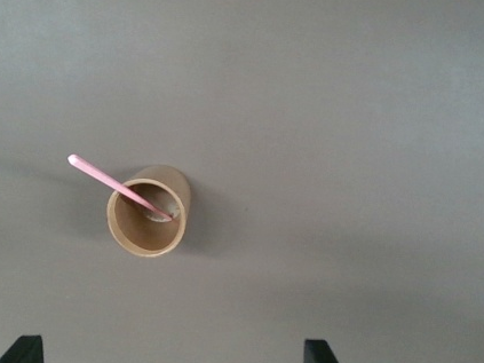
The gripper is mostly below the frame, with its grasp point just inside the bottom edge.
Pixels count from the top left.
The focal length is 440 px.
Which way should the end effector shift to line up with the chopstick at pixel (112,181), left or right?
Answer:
left
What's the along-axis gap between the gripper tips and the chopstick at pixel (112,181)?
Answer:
10in
